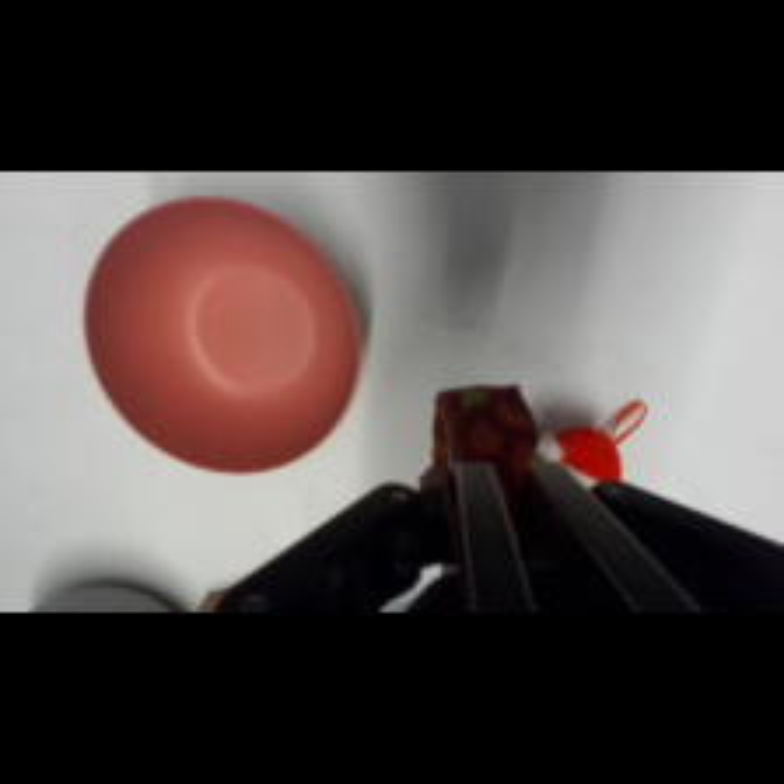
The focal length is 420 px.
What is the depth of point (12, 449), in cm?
35.4
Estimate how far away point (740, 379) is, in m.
0.318
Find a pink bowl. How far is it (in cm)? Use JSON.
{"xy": [215, 327], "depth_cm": 31.6}
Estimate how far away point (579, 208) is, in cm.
28.8
